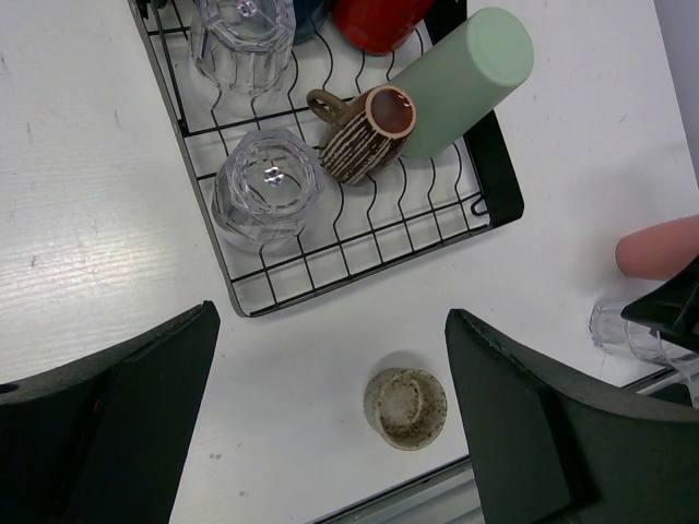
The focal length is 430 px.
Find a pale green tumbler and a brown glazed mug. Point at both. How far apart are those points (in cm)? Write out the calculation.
Pale green tumbler: at (482, 62), depth ≈ 30.0 cm
Brown glazed mug: at (367, 131), depth ≈ 31.7 cm
Gap across the image ≈ 9.1 cm
Depth gap = 31.7 - 30.0 = 1.7 cm
Total distance = √(gap across the image² + depth gap²) = √(9.1² + 1.7²) = 9.3 cm
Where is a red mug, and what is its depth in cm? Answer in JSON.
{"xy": [377, 26], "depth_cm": 38.5}
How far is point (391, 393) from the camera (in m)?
0.410
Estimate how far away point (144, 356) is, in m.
0.098
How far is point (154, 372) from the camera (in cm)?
10.2
